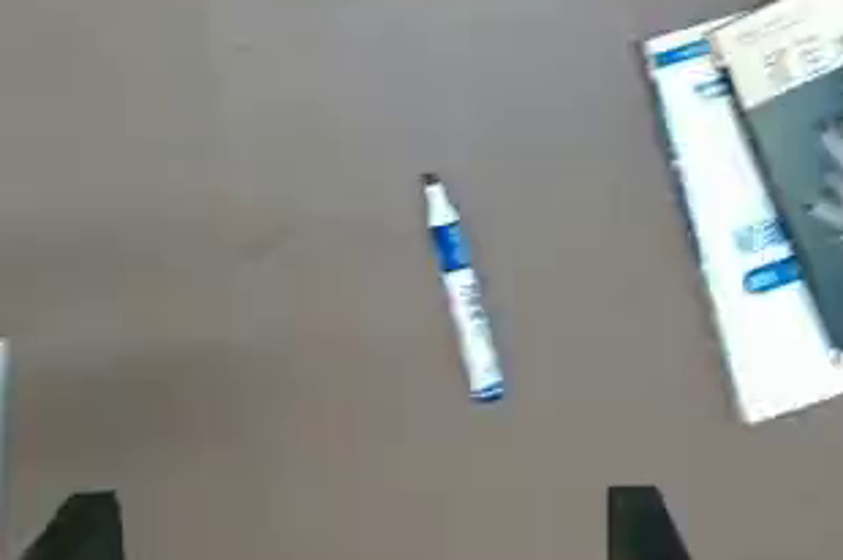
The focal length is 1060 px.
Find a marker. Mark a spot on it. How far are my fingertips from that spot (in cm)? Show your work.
Where the fingertips would meet: at (372, 512), depth ≈ 15.6 cm
Marker: at (477, 354), depth ≈ 61.6 cm
Forward = object depth − fingertip depth = 61.6 − 15.6 = 46.0 cm
Right of the fingertips ≈ 3.6 cm
Down from the fingertips ≈ 6.9 cm
Total distance = √(forward² + right² + down²) = √(46.0² + 3.6² + 6.9²) = 46.7 cm
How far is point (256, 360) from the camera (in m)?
0.602
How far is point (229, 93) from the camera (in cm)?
59.6
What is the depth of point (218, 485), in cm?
60.1
